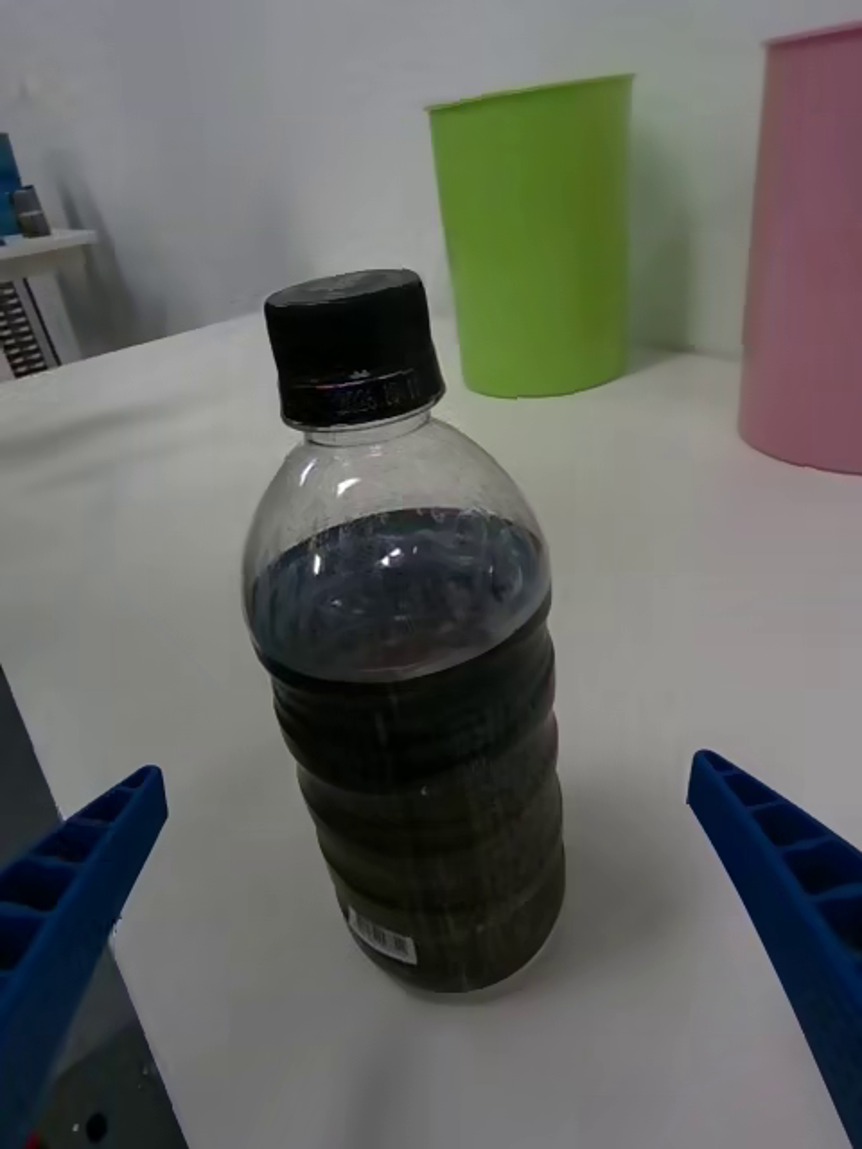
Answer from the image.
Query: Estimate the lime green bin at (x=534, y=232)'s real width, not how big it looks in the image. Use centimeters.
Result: Roughly 14.4 cm.
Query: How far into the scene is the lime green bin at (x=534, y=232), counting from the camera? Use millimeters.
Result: 528 mm or so.
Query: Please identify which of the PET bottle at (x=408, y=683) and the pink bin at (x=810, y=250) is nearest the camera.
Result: The PET bottle is nearer.
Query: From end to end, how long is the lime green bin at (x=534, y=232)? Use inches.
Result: Around 8.7 in, longest side.
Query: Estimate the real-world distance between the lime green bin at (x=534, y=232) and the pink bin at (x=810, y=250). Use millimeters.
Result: 213 mm
